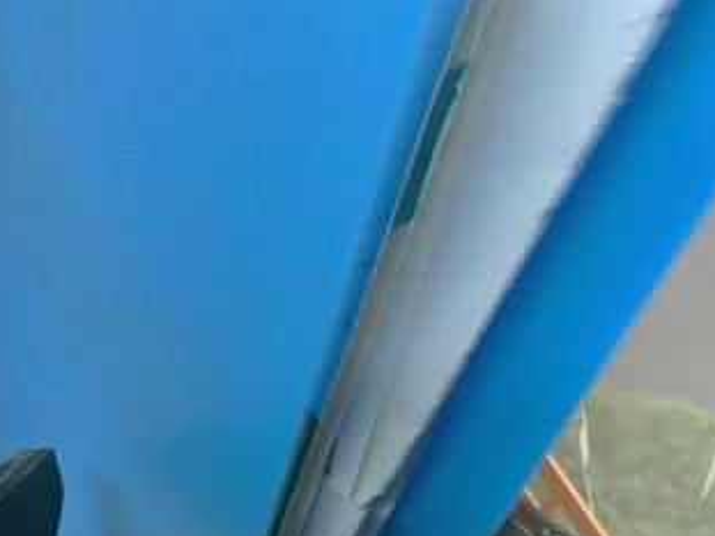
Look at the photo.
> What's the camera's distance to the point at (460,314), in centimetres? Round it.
9
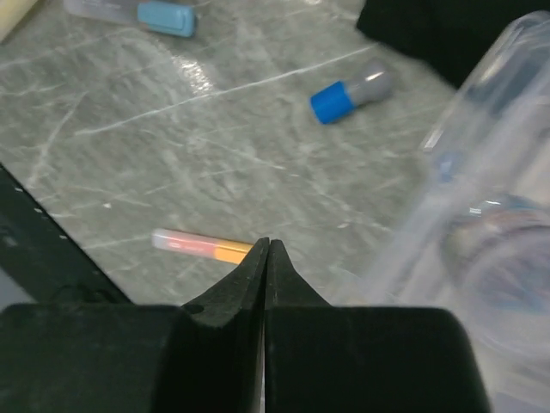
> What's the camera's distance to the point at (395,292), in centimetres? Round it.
36
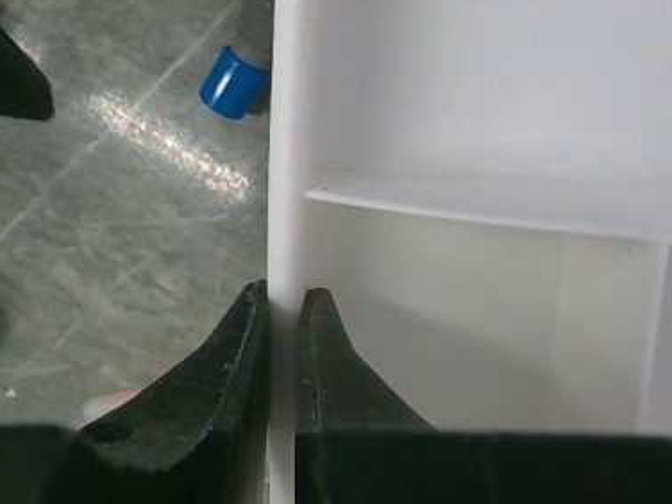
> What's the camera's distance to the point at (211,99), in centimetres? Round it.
36
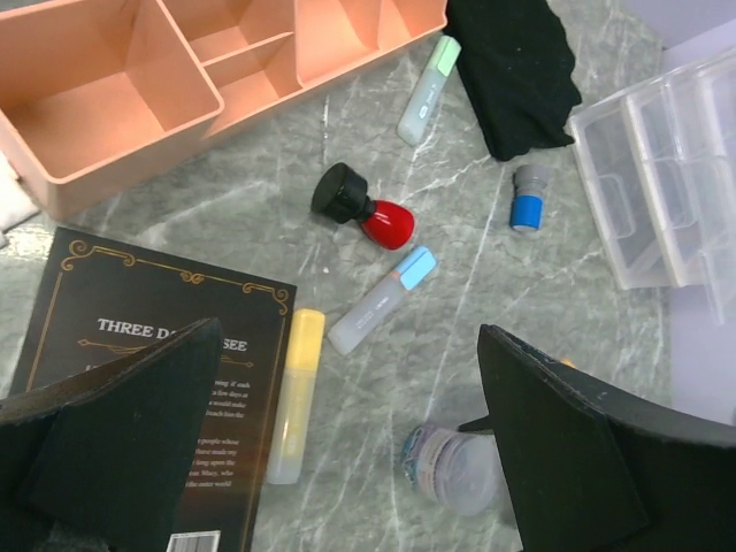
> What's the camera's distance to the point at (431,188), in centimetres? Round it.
41
